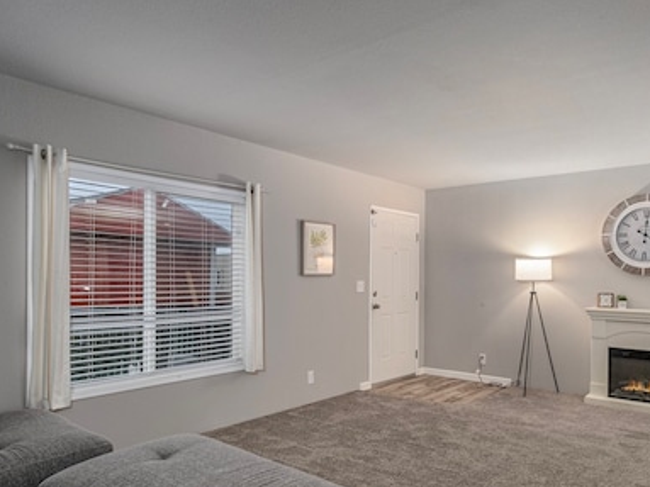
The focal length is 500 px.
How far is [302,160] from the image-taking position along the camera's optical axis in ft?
16.4

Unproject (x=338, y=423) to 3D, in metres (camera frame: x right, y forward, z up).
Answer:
(0.13, 4.25, -1.56)

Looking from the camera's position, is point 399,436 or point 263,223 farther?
point 263,223

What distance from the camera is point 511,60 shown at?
104 inches

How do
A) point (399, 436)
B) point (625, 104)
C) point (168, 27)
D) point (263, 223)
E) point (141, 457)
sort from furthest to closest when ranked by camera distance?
point (263, 223) > point (399, 436) > point (625, 104) > point (168, 27) > point (141, 457)

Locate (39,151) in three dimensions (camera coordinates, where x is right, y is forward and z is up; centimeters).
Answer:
(-170, 333, 54)

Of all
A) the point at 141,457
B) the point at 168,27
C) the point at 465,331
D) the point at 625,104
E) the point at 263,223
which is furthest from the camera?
the point at 465,331

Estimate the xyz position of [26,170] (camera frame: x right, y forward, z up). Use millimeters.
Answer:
(-1802, 3379, 432)

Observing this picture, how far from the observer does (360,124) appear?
3874mm

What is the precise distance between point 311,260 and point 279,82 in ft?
7.07

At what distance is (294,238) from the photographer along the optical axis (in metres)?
4.87

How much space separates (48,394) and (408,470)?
2299 millimetres

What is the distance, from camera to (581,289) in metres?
5.07

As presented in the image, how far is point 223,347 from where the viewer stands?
434cm

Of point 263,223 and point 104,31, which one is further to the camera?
point 263,223

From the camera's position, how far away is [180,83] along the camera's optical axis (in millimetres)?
3276

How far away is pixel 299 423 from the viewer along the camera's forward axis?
14.0 ft

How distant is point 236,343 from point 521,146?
3032mm

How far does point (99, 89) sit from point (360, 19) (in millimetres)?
1935

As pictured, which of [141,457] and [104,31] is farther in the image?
[104,31]

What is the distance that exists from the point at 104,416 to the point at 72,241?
120cm

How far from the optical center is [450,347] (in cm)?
617

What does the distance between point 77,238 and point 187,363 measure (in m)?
1.24
